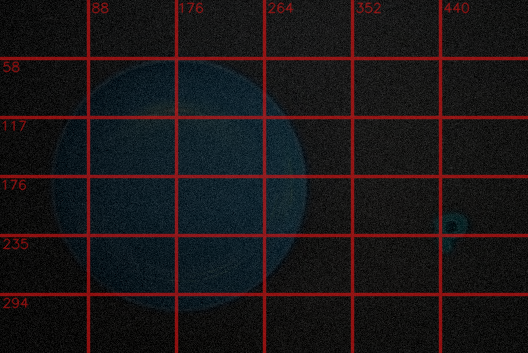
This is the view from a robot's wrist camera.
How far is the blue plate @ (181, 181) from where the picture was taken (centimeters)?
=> 56.4 centimeters
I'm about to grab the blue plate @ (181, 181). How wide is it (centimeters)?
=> 19.7 centimeters
